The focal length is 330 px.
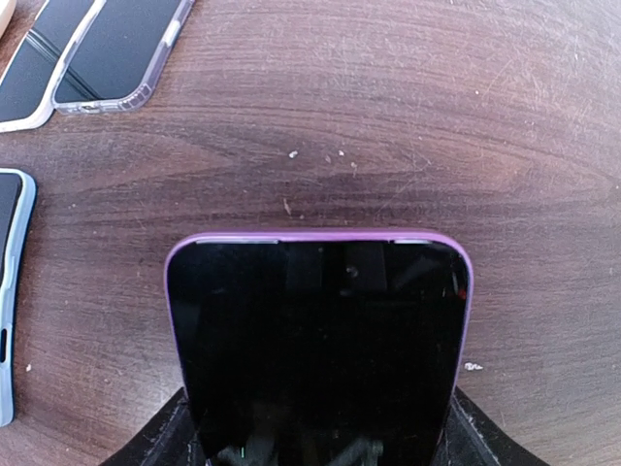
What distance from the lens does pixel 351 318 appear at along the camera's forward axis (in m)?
0.068

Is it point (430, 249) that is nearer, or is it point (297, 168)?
point (430, 249)

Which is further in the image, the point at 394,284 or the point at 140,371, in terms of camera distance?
the point at 140,371

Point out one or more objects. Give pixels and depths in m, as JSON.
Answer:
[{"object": "purple-edged phone", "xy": [319, 329], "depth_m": 0.069}]

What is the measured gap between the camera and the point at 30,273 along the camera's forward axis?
0.430 ft

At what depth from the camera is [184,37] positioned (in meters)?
0.164

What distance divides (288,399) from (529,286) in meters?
0.125

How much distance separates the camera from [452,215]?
140mm

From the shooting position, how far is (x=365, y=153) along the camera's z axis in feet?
0.479

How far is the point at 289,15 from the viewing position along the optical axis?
6.57 inches

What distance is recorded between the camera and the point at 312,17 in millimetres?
166

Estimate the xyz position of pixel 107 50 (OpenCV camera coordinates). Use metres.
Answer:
(-0.127, -0.109, 0.152)

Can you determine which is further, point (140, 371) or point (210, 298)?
point (140, 371)

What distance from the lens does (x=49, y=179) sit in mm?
143

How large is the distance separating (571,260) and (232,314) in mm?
166

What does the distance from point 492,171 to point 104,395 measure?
0.217 metres

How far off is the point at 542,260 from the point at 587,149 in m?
0.087

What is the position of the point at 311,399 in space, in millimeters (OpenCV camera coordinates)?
(-1, 40, 71)
